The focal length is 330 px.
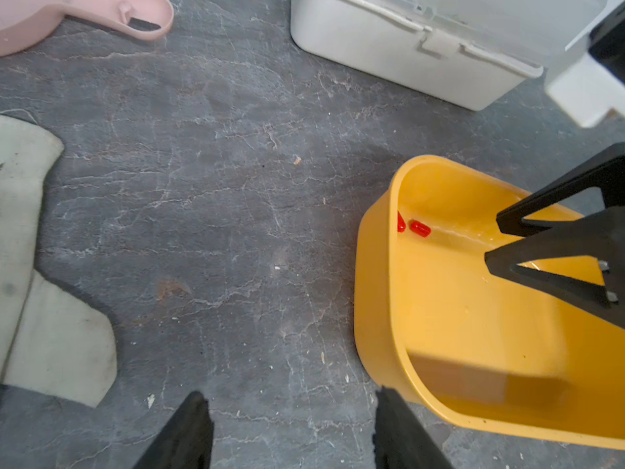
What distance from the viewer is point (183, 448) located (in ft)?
0.253

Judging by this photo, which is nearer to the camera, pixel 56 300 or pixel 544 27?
pixel 56 300

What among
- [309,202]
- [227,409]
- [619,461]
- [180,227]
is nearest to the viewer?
[227,409]

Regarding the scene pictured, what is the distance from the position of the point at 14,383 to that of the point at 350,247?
22.1 cm

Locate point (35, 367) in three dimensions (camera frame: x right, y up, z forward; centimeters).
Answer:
(-14.0, -6.2, 15.7)

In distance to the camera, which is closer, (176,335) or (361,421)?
(176,335)

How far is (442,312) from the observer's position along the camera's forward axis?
285 mm

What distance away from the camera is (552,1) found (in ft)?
0.947

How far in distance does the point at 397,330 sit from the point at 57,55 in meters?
0.285

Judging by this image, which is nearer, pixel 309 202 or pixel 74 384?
pixel 74 384

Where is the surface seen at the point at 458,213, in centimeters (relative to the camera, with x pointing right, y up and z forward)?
(12.7, 1.8, 30.3)

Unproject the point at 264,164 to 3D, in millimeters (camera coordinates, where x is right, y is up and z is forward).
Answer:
(-40, 53, 262)

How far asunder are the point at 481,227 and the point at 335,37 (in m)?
0.213

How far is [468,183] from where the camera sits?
0.269m

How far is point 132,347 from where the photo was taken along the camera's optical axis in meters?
0.185

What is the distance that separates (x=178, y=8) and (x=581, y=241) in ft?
1.083

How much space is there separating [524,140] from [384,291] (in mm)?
354

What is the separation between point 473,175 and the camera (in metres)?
0.262

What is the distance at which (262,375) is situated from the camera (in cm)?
21.2

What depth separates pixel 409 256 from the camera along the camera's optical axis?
0.289m

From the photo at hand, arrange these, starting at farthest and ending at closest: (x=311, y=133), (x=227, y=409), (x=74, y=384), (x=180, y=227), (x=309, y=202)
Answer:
1. (x=311, y=133)
2. (x=309, y=202)
3. (x=180, y=227)
4. (x=227, y=409)
5. (x=74, y=384)

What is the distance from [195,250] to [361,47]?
0.236 m

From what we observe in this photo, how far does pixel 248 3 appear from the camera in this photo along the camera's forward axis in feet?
1.022
